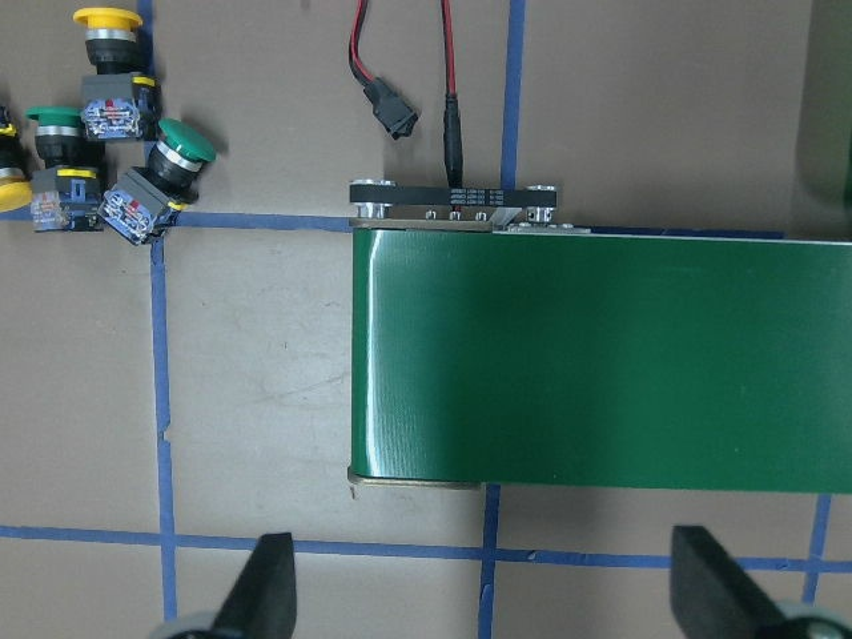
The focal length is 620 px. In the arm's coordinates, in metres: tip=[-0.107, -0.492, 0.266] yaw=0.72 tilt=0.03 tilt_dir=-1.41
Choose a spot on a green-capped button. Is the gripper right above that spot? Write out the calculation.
Green-capped button: pixel (184, 140)
Going straight down, the gripper lands at: (458, 372)
Error right in the image ≈ -0.167 m
Error up in the image ≈ 0.143 m
Image right, in the arm's axes = (cos(yaw), sin(yaw)) = (cos(0.72), sin(0.72)) = (0.752, 0.659)
Image up, in the arm's axes = (-sin(yaw), cos(yaw)) = (-0.659, 0.752)
Move = error right × image right + error up × image up = -0.167 × (0.752, 0.659) + 0.143 × (-0.659, 0.752) = (-0.220, -0.003) m
New position = tip + move = (-0.107, -0.492) + (-0.220, -0.003) = (-0.327, -0.495) m
Length of the move = √((-0.220)² + (-0.003)²) = 0.220 m
Lined up (within 0.02 m)? 0.220 ≥ 0.02, so no
